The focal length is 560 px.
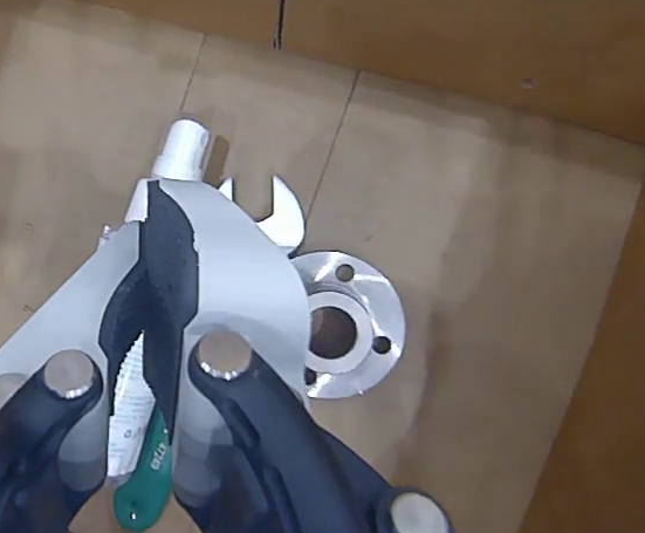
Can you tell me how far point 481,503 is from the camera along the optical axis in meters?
0.24

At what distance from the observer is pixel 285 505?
7.4 centimetres

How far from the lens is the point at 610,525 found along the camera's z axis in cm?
19.3

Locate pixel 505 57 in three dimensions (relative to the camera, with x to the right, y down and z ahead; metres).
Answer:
(0.053, -0.061, 0.179)

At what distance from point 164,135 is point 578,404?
0.18 m

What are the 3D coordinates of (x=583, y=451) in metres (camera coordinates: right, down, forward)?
(0.086, 0.062, 0.219)

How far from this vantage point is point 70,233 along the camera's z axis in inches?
8.51

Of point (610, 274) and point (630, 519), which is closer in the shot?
point (630, 519)

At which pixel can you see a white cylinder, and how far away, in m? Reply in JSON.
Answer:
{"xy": [190, 144], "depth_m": 0.197}

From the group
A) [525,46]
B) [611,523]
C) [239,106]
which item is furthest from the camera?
[239,106]

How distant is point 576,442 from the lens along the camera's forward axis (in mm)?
224

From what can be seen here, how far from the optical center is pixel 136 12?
8.12 inches

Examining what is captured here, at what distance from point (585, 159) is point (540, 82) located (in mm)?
51

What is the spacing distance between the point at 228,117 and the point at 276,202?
3.9 centimetres

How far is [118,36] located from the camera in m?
0.21

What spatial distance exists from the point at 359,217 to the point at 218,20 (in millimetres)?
91

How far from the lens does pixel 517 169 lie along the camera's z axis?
0.23m

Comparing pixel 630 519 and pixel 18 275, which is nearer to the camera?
pixel 630 519
